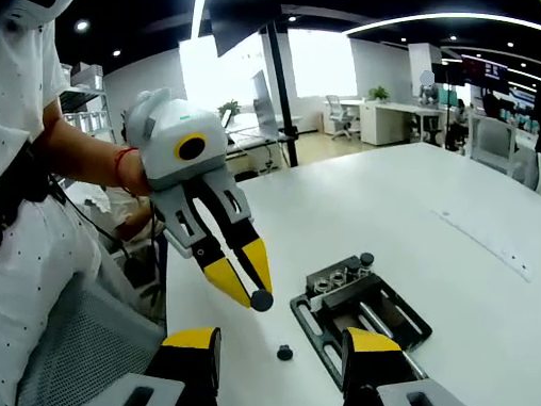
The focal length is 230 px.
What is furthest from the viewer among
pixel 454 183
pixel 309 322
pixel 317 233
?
pixel 454 183

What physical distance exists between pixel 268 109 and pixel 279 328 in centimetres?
70.3

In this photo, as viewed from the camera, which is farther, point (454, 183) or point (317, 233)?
point (454, 183)

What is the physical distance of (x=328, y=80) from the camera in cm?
435.1

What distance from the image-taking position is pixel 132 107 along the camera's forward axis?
15.0cm

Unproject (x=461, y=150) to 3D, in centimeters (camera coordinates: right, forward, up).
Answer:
(332.6, 284.0, 101.3)

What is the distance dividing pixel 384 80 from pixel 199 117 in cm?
603.5

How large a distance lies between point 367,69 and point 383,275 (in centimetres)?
566.0

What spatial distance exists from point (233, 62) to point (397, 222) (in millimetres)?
4471

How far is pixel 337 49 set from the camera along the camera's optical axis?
13.428 ft

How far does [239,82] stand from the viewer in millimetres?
3918

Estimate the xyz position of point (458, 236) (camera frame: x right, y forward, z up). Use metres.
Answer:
(0.375, 0.333, -0.056)

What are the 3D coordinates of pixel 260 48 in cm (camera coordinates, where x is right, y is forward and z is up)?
(-21.7, 379.3, 313.4)

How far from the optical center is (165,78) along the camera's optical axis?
11.644 ft

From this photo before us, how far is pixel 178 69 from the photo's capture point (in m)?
3.555

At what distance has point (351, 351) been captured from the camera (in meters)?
0.072

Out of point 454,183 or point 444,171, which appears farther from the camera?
point 444,171

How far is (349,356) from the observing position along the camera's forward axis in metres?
0.070

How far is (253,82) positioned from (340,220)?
0.691m

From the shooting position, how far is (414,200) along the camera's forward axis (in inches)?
18.70

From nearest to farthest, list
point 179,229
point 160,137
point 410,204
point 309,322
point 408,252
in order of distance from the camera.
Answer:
point 160,137, point 179,229, point 309,322, point 408,252, point 410,204

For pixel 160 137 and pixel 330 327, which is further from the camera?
pixel 330 327

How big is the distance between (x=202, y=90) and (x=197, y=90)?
4.09 inches
